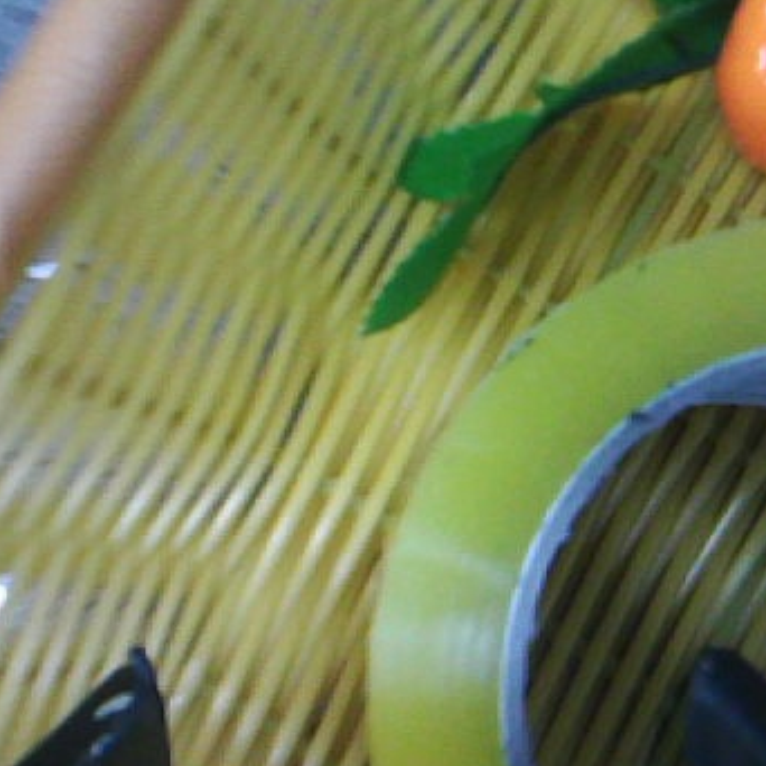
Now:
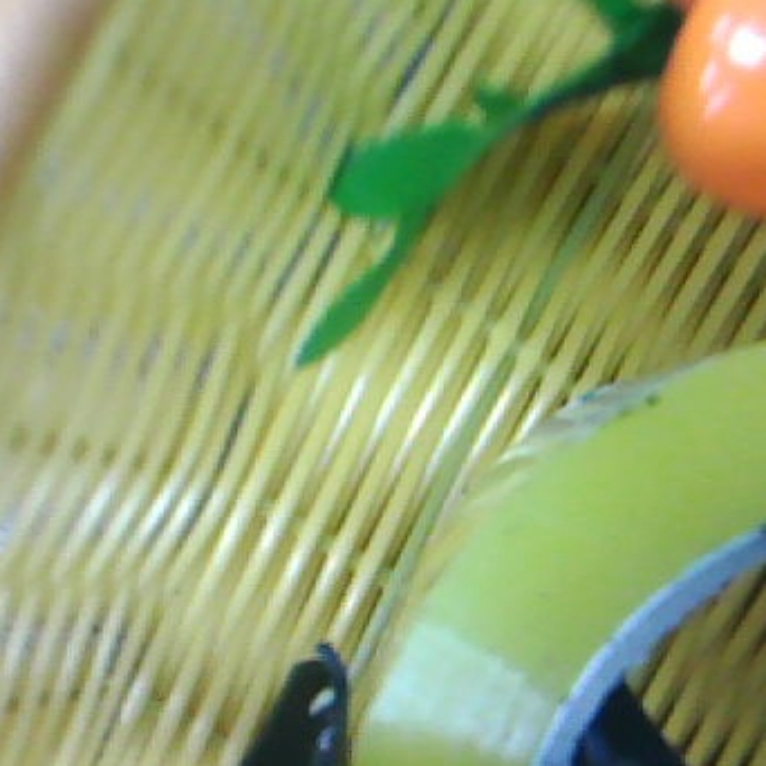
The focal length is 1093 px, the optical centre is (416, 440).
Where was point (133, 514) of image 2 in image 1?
[197, 479]
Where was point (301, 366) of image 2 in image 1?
[366, 338]
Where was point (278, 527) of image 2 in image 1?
[341, 505]
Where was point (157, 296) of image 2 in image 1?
[230, 261]
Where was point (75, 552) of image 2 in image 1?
[143, 515]
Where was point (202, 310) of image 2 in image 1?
[272, 282]
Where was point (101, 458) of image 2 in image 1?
[169, 417]
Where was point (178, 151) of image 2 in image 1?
[253, 116]
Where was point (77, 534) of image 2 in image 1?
[146, 496]
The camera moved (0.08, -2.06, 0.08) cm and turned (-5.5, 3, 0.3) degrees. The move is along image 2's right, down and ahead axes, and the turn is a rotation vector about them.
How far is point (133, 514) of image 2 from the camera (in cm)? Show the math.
In image 1: (197, 479)
Lens distortion: small
With the camera's turn undone = (197, 479) rotated by (5.5, -3, -0.3) degrees = (136, 375)
Parallax in y = 375 - 514 = -139 px
Pixels from centre = 375 - 440 = -65 px
Depth = (focal length * move down - pixels from centre * move ahead) / parallax = (1093 * (-2.06) - (-65) * 0.08) / (-139) = (-2251.58 - (-5.2)) / (-139) = -2246.38 / (-139) = 16.2 cm
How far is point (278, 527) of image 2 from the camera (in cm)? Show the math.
In image 1: (341, 505)
Lens distortion: small
With the camera's turn undone = (341, 505) rotated by (5.5, -3, -0.3) degrees = (283, 401)
Parallax in y = 401 - 527 = -126 px
Pixels from centre = 401 - 440 = -39 px
Depth = (focal length * move down - pixels from centre * move ahead) / parallax = (1093 * (-2.06) - (-39) * 0.08) / (-126) = (-2251.58 - (-3.12)) / (-126) = -2248.46 / (-126) = 17.8 cm
